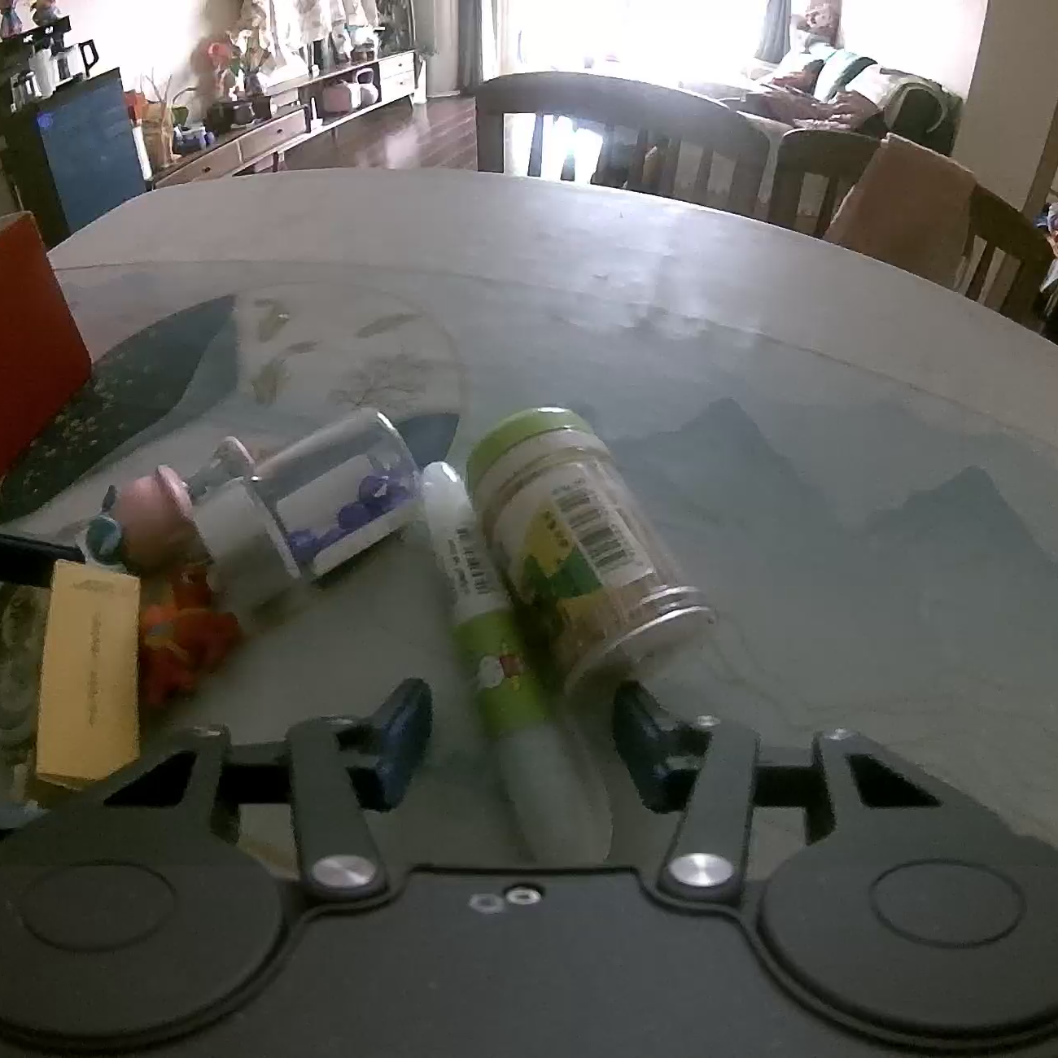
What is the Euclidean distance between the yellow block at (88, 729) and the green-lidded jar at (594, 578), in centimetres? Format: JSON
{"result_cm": 14.0}
